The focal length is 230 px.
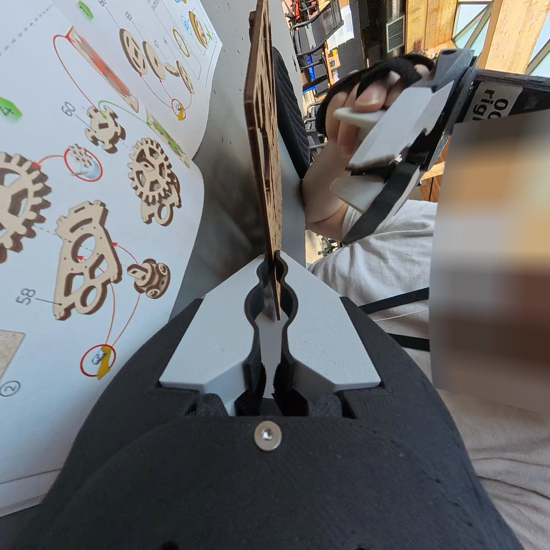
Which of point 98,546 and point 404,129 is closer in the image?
point 98,546

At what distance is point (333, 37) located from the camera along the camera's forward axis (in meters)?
4.03

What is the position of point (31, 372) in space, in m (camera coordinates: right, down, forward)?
(-0.064, 0.026, 0.060)

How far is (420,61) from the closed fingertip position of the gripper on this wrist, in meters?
0.17

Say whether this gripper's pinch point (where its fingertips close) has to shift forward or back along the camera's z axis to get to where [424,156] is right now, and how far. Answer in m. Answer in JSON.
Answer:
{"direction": "forward", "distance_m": 0.035}

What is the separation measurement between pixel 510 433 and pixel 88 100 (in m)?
0.41

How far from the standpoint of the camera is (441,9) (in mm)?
4920

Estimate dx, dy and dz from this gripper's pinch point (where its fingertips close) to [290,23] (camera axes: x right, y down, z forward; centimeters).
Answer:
(24.0, -399.5, 352.7)

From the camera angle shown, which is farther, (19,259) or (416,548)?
(19,259)

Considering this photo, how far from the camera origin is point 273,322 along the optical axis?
8.61 inches

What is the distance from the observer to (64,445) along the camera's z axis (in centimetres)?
6.6

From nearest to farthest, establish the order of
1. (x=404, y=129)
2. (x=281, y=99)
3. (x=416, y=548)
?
(x=416, y=548) < (x=404, y=129) < (x=281, y=99)

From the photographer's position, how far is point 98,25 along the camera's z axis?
0.10 metres

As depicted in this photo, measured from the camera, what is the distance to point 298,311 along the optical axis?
0.09 meters

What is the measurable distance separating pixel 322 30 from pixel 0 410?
15.691 feet

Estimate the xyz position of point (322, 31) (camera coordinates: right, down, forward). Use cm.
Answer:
(66.4, -343.9, 325.3)

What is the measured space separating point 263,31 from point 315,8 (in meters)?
5.55

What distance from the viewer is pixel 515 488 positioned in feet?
0.71

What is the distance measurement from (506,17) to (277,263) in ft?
17.79

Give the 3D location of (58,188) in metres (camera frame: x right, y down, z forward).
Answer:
(-0.061, -0.024, 0.065)

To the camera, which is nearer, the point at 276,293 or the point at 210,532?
the point at 210,532

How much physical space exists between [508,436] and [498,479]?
43 mm

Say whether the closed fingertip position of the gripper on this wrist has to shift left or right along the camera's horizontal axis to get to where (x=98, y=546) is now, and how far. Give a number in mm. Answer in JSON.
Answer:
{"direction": "left", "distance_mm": 28}

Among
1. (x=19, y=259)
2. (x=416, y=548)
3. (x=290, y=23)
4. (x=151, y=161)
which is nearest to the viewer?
(x=416, y=548)

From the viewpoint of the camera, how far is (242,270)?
113 millimetres

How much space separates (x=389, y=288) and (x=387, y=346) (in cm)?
29.1

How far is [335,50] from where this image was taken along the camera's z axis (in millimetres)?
4092
